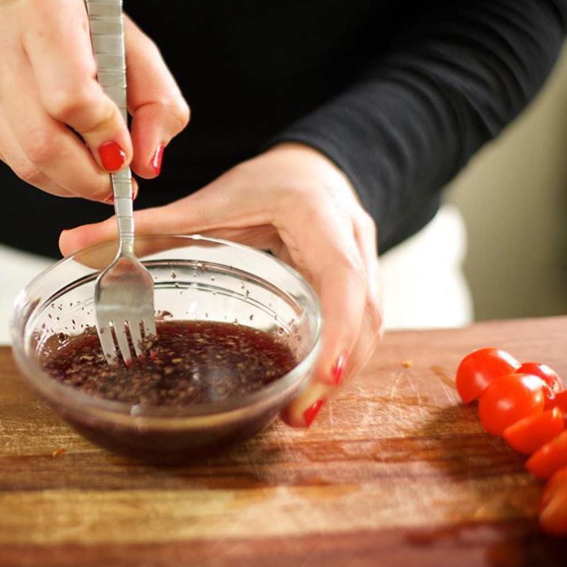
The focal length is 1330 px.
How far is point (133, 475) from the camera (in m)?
0.526
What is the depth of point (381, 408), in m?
0.569
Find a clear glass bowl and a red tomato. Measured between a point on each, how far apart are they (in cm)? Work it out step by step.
Clear glass bowl: pixel (176, 298), depth ~ 59.2 cm
Red tomato: pixel (510, 401), depth ~ 53.9 cm
Offset in the image plane ~ 14.2 cm
Depth offset = 59.2 - 53.9 = 5.3 cm
Straight-line distance = sqrt(offset in the image plane**2 + depth offset**2) = sqrt(14.2**2 + 5.3**2) = 15.2 cm
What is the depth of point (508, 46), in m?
0.684
